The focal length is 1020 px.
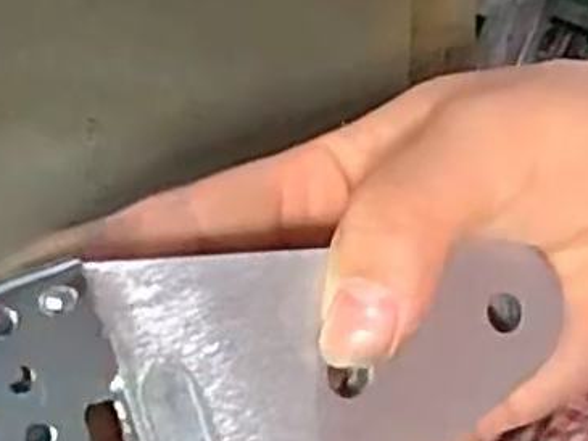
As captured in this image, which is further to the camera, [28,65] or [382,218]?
[28,65]

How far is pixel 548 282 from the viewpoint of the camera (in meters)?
0.211

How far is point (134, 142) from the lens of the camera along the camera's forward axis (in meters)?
0.290

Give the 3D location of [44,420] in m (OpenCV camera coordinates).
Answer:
(-0.041, 0.033, 0.164)

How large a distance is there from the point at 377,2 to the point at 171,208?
0.463 feet

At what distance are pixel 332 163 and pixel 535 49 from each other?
85.2cm

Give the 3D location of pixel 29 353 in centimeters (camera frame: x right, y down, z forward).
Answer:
(-4.3, 2.2, 16.3)

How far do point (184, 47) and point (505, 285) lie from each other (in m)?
0.139

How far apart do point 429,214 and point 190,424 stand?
0.055m

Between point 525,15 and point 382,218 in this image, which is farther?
point 525,15

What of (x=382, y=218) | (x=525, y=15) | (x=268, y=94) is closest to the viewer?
(x=382, y=218)

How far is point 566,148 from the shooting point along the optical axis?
0.200 m

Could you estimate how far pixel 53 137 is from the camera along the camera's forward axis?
0.291 m

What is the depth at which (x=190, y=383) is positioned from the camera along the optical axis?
177 millimetres

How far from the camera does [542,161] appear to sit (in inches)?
7.73

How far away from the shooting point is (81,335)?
167mm

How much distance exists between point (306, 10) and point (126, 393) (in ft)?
0.556

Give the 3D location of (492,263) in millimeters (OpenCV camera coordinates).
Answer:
(39, 9, 206)

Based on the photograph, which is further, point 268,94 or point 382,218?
point 268,94

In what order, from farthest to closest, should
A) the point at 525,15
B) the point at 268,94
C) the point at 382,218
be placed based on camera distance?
the point at 525,15
the point at 268,94
the point at 382,218

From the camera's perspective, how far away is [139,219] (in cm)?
19.2

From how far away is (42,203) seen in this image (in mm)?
283
